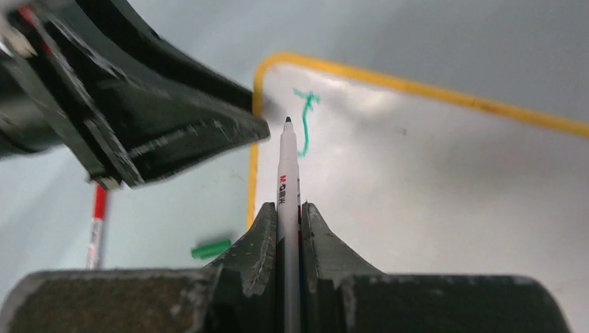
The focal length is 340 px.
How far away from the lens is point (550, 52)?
36.8cm

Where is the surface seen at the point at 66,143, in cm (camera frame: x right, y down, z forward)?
(-11.9, -1.2, 17.5)

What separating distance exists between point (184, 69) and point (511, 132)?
0.627ft

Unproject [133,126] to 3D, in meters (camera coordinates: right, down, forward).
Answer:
(-0.089, -0.022, 0.187)

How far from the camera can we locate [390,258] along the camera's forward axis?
0.253 metres

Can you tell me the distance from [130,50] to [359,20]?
29.4 centimetres

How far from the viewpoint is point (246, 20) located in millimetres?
428

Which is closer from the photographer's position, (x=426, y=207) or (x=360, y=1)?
(x=426, y=207)

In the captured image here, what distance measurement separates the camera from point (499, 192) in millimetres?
202

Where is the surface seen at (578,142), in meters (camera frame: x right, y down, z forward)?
(0.145, -0.012, 0.173)

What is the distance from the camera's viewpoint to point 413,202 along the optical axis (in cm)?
22.6

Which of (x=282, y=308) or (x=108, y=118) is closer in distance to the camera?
(x=282, y=308)

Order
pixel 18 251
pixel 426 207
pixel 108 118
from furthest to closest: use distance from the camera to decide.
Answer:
pixel 18 251
pixel 426 207
pixel 108 118

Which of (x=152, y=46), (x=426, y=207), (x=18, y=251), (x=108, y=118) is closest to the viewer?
(x=108, y=118)

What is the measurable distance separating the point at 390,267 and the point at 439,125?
118 mm

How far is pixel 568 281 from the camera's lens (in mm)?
213

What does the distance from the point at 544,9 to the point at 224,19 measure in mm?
373

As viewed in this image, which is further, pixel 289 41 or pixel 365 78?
pixel 289 41

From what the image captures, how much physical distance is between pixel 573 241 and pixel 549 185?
0.138 feet

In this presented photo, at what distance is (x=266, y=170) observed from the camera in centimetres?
26.0

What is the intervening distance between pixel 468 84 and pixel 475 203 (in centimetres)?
20.9

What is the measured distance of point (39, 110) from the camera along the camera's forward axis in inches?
6.77

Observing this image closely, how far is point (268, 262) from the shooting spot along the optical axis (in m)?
0.083
